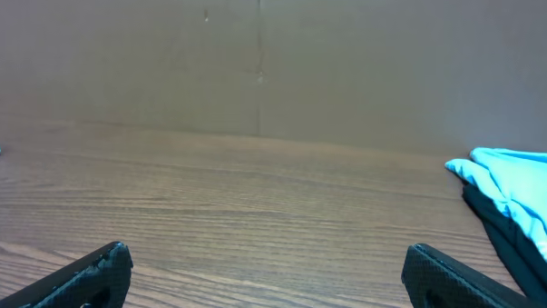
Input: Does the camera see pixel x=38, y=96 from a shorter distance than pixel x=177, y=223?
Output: No.
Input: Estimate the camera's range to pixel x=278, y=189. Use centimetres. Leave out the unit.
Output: 46.6
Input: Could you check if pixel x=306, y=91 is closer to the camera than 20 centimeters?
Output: No.
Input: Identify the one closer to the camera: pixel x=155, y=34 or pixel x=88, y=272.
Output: pixel x=88, y=272
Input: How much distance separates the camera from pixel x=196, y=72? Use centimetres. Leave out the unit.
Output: 59.2
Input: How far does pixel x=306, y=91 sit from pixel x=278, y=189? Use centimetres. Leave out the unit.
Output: 22.2
